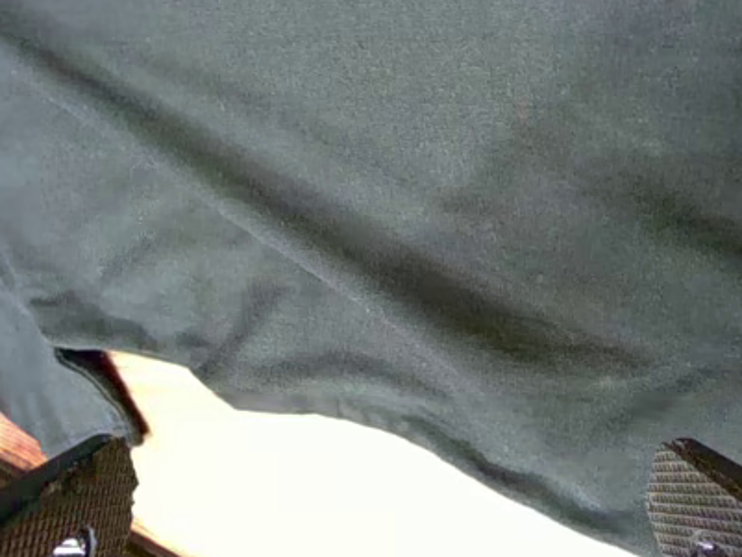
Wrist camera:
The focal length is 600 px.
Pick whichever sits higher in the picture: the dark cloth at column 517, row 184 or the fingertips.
The dark cloth at column 517, row 184
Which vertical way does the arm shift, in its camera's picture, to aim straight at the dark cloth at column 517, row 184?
up
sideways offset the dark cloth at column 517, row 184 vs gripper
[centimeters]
right 3.4
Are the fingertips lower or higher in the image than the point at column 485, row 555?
Higher
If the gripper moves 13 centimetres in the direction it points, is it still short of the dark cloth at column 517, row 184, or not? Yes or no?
No
